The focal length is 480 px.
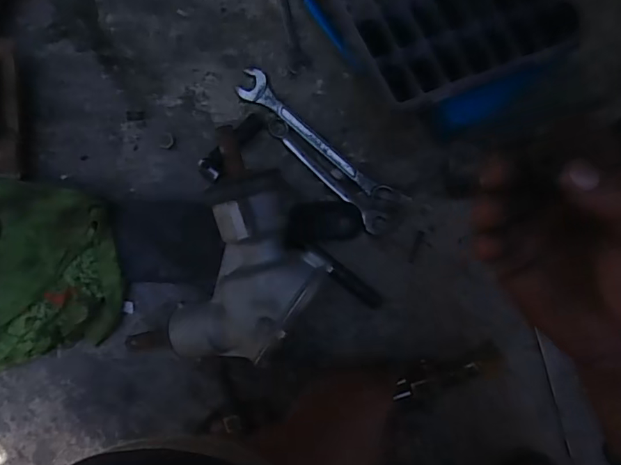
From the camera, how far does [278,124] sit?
50.8 centimetres

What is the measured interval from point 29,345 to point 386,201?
38.5cm

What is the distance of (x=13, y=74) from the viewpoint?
0.465 m

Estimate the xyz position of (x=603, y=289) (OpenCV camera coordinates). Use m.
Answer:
(0.132, 0.026, 0.214)

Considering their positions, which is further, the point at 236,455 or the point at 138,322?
the point at 138,322

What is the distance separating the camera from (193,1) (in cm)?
49.2

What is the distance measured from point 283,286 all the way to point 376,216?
0.166 metres

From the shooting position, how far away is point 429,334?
500mm

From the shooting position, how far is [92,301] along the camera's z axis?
1.565ft

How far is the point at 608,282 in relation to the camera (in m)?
0.212

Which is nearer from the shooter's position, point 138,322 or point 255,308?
point 255,308

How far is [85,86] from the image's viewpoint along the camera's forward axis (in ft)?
1.649

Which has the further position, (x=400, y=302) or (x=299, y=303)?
(x=400, y=302)

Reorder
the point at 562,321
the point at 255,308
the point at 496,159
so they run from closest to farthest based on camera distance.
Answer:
the point at 562,321
the point at 255,308
the point at 496,159

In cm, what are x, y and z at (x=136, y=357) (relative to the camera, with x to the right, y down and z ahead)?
(-18.0, 12.9, 49.2)

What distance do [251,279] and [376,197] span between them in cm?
18.5

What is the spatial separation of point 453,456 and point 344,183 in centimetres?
30.5

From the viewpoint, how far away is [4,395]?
0.484 meters

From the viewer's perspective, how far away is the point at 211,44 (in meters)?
0.506

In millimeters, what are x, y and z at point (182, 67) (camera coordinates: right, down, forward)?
(-136, -177, 507)

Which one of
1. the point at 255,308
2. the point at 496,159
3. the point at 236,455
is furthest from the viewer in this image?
the point at 496,159

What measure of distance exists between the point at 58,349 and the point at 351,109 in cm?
39.0

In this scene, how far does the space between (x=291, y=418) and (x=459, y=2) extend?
38.3 centimetres
